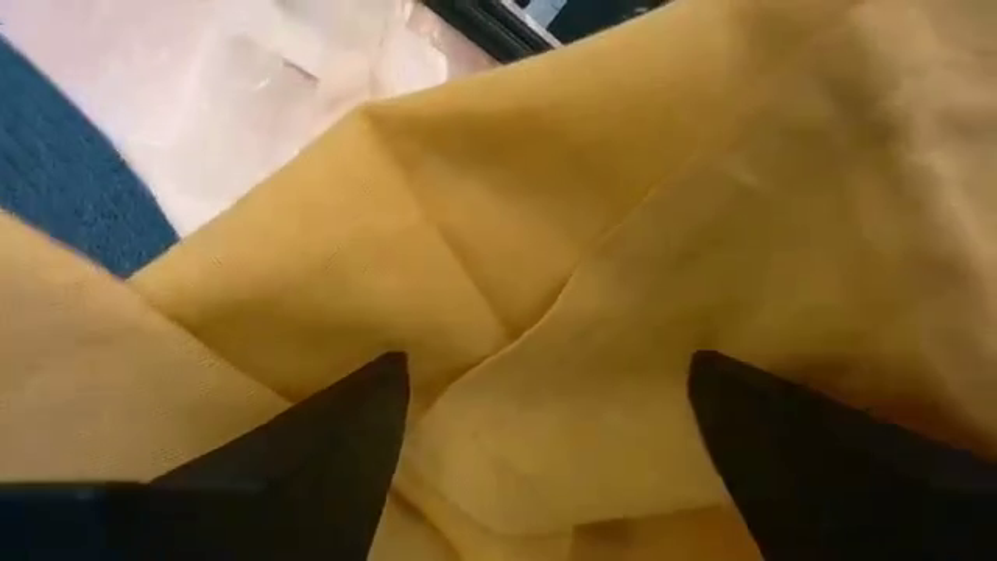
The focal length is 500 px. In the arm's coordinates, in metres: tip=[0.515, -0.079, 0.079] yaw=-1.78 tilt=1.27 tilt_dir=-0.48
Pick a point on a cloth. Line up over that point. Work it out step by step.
Cloth: at (701, 184)
Going straight down, the gripper lands at: (471, 421)
Gap right in the picture ≈ -0.003 m
Gap up in the picture ≈ 0.016 m
Picture right, in the arm's axes = (cos(yaw), sin(yaw)) = (cos(-1.78), sin(-1.78)) = (-0.208, -0.978)
Picture up, in the arm's axes = (-sin(yaw), cos(yaw)) = (0.978, -0.208)
Move = gap right · picture right + gap up · picture up = -0.003 · (-0.208, -0.978) + 0.016 · (0.978, -0.208) = (0.016, 0.000) m
Goal = tip + move = (0.515, -0.079) + (0.016, 0.000) = (0.531, -0.079) m
Length of the move = √(0.016² + 0.000²) = 0.016 m
Lined up before moving (within 0.02 m)? 0.016 < 0.02, so yes
